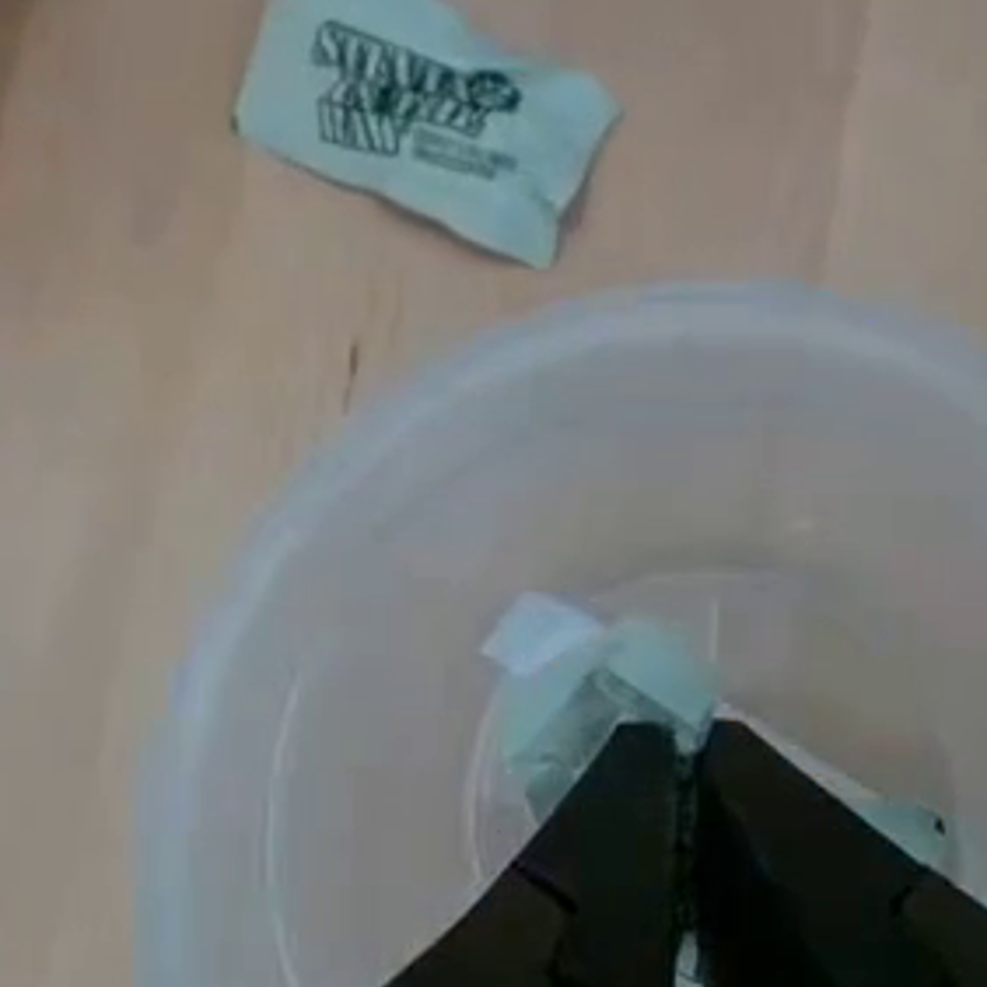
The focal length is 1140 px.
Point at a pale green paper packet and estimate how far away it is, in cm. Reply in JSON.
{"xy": [390, 103], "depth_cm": 17.1}
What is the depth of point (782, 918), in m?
0.069
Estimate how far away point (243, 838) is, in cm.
11.7
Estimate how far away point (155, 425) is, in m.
0.179
